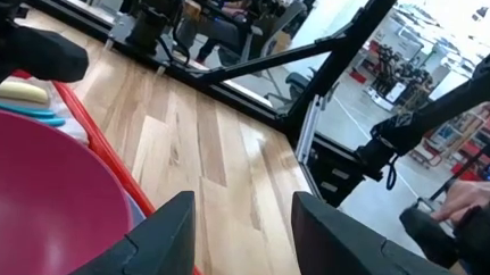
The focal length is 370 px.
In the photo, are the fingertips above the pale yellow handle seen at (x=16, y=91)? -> No.
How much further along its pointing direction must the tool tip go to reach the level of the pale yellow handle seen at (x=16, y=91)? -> About 288 mm.
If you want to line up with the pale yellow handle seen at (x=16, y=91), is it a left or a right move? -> Left.
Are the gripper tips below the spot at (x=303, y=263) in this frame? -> No.
